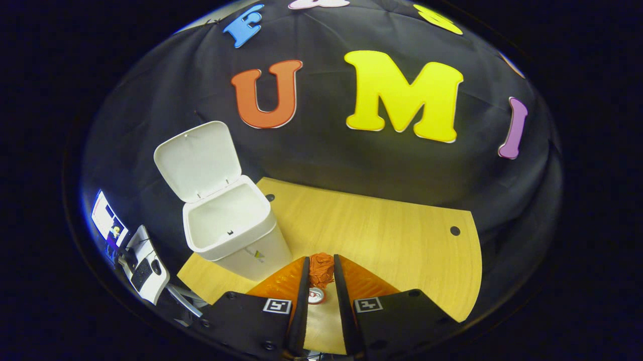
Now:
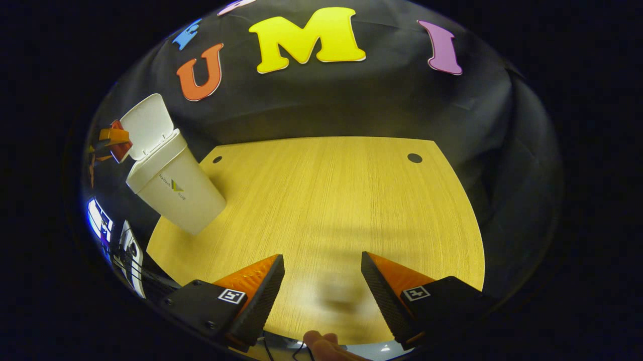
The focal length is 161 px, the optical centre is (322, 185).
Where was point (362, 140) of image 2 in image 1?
[416, 207]
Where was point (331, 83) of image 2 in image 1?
[414, 157]
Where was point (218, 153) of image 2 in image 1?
[269, 189]
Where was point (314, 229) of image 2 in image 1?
hidden
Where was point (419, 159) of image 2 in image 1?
[458, 232]
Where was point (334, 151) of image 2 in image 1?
[394, 217]
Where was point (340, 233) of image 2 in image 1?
hidden
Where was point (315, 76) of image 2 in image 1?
[402, 147]
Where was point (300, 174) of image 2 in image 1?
[367, 239]
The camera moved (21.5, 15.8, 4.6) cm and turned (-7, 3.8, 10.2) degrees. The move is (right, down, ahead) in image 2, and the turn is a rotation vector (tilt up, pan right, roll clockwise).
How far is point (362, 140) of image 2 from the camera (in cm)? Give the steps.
Match in image 1: (416, 207)
Lens distortion: too large to triangulate
Estimated depth ≈ 58.6 cm
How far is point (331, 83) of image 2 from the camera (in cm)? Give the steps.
Match in image 1: (414, 157)
Lens distortion: too large to triangulate
Estimated depth ≈ 41.8 cm
